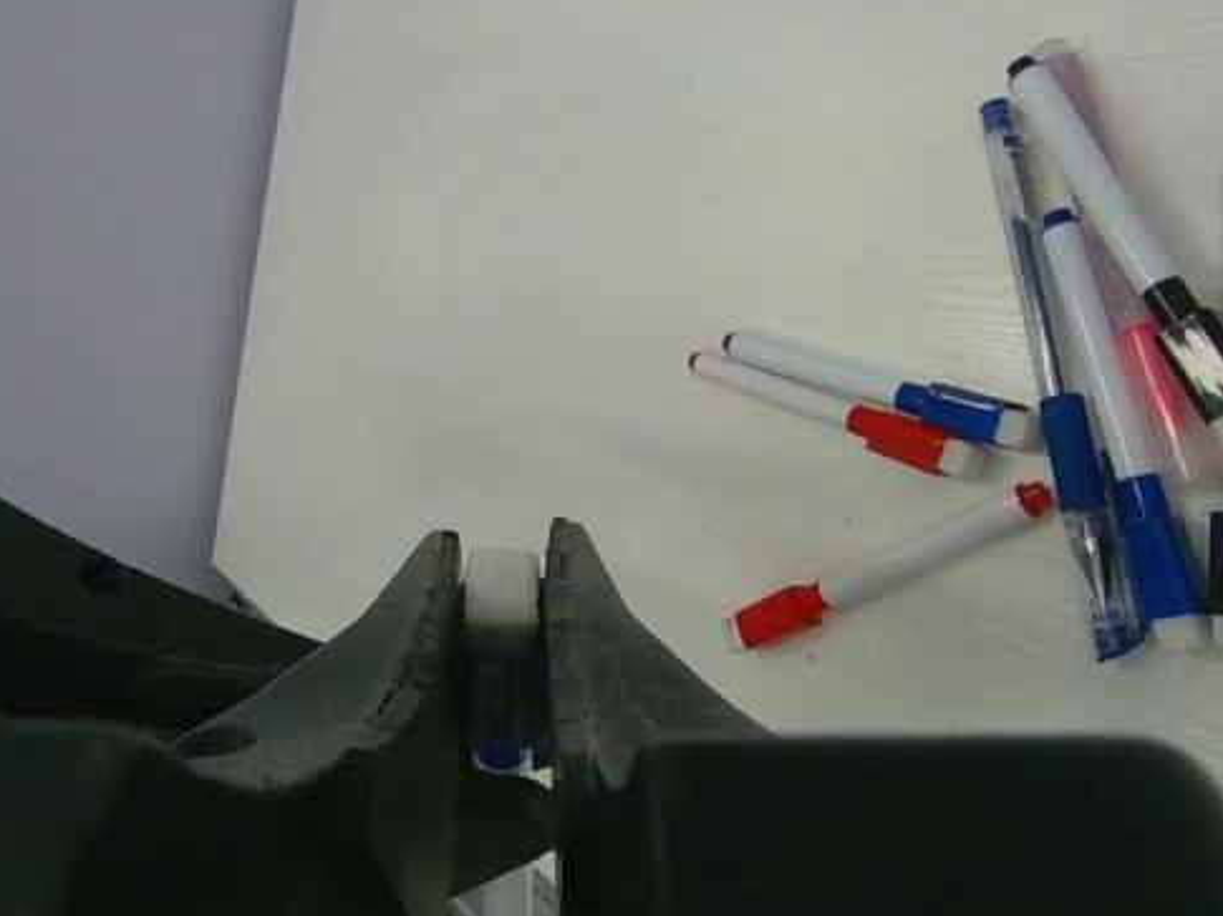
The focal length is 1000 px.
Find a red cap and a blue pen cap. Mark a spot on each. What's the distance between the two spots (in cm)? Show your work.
Red cap: pixel (788, 611), depth ≈ 30.4 cm
Blue pen cap: pixel (1163, 579), depth ≈ 21.8 cm
Gap in the image plane ≈ 6.6 cm
Depth gap = 30.4 − 21.8 = 8.6 cm
Straight-line distance = √(gap in the image plane² + depth gap²) = √(6.6² + 8.6²) = 10.8 cm
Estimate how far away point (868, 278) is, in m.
0.30
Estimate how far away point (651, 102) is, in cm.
38.5
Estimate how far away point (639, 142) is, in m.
0.39
